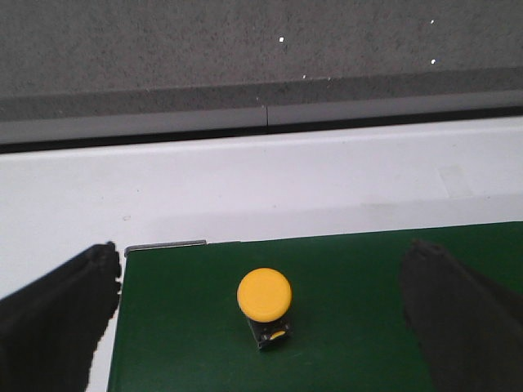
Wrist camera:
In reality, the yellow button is 0.042 m wide.
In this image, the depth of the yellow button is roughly 0.311 m.
